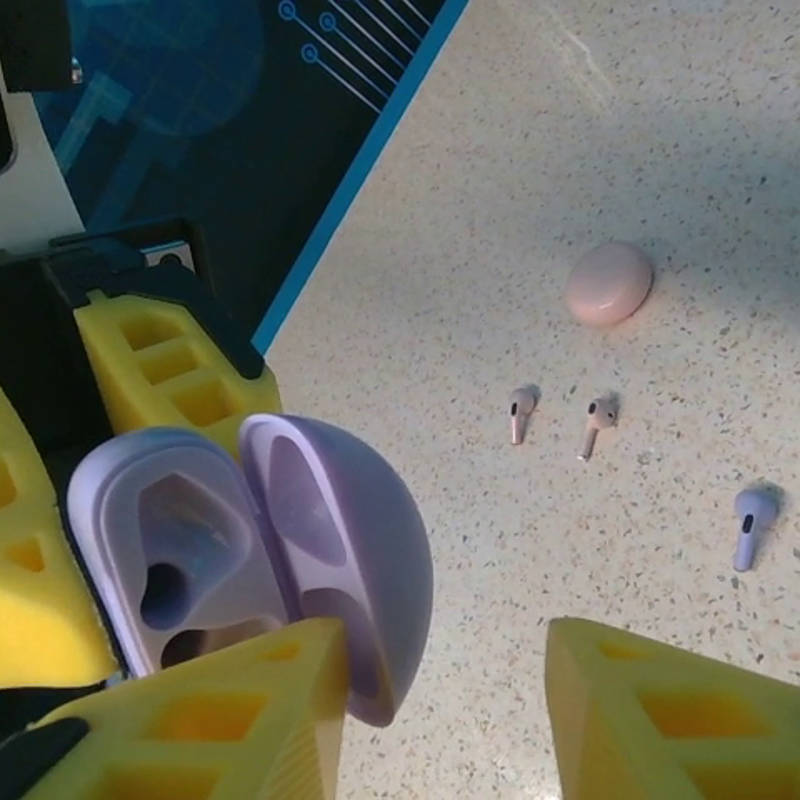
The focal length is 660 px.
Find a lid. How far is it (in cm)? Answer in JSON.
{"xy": [342, 552], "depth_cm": 8.4}
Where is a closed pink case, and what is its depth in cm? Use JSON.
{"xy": [612, 280], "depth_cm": 34.8}
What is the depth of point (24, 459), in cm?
10.1
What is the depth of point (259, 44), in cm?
64.5
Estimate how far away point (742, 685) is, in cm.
6.9
